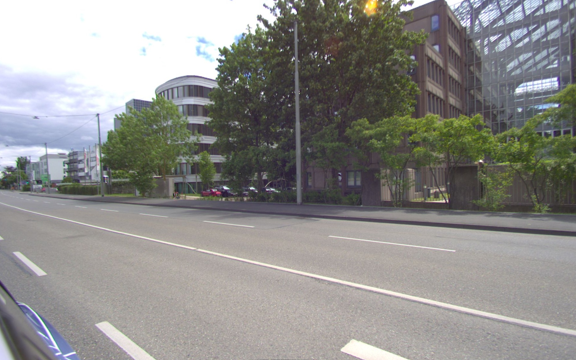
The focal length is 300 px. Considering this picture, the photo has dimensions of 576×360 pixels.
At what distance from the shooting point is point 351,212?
13166 mm

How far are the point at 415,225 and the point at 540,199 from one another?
5.59m

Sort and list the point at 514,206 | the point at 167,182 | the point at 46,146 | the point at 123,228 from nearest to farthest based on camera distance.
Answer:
the point at 123,228, the point at 514,206, the point at 167,182, the point at 46,146

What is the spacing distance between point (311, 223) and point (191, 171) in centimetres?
4763

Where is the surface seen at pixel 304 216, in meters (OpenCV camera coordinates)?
(0.69, 1.53, 12.88)

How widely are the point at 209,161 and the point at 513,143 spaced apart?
41.5 m

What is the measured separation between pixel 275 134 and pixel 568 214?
16.0 m

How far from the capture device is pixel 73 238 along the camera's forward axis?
29.0 feet

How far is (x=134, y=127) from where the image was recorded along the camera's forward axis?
2989cm

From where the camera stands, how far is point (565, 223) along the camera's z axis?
8658 mm

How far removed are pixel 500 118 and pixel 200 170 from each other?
58610mm

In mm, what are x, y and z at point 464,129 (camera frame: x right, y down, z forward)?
(7338, -2032, 12594)

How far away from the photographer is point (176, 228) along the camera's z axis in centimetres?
1042

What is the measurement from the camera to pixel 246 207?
1714cm

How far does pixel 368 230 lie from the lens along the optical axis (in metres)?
9.19

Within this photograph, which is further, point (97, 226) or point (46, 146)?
point (46, 146)

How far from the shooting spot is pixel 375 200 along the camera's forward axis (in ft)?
57.2

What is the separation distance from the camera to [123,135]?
3096 cm

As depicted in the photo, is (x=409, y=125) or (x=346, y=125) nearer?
(x=409, y=125)

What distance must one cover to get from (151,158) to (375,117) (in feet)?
69.3

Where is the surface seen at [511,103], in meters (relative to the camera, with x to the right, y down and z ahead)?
(26.18, -8.76, 35.57)

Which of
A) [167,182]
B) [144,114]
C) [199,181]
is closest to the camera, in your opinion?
[144,114]

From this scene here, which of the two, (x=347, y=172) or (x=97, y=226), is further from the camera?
(x=347, y=172)
